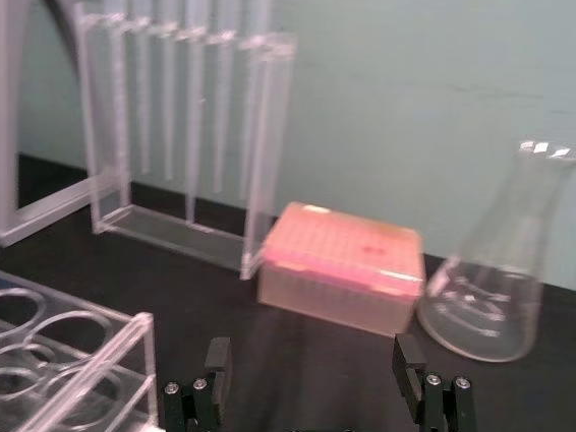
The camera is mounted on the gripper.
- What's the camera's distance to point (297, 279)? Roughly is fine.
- 30 centimeters
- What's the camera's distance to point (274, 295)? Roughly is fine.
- 31 centimeters
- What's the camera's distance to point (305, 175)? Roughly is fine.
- 75 centimeters
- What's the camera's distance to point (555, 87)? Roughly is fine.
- 60 centimeters
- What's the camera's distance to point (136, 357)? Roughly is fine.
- 22 centimeters
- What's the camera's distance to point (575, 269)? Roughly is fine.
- 69 centimeters
